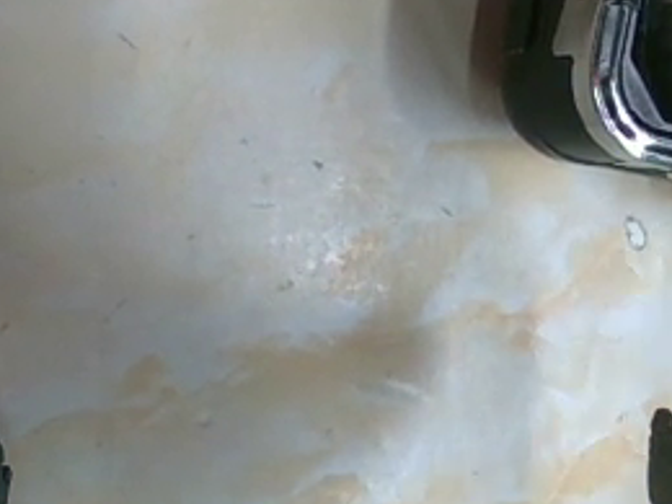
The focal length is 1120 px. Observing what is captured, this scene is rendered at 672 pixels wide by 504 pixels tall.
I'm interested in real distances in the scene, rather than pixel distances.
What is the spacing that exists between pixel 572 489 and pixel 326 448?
4.7cm

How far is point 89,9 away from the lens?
0.507 feet

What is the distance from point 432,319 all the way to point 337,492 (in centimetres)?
3.1

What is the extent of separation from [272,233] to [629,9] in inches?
2.33

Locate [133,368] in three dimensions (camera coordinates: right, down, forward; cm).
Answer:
(-2.9, 1.7, 16.1)

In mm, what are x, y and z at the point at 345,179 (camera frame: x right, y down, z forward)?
(1, -11, 171)

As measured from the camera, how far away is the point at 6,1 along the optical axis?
0.15 metres

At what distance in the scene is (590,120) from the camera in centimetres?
15.2

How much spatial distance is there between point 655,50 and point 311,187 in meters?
0.05

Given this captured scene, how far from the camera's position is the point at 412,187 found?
0.575 ft

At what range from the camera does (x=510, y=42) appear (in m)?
0.18

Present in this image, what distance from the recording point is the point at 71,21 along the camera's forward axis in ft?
0.51

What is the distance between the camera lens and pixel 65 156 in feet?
0.51

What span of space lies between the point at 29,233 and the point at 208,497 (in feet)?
0.16

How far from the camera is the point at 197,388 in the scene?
0.17m

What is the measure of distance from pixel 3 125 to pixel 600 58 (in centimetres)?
8.0

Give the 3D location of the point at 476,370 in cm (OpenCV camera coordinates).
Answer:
(2.3, 2.0, 18.2)

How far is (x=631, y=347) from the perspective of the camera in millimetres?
193
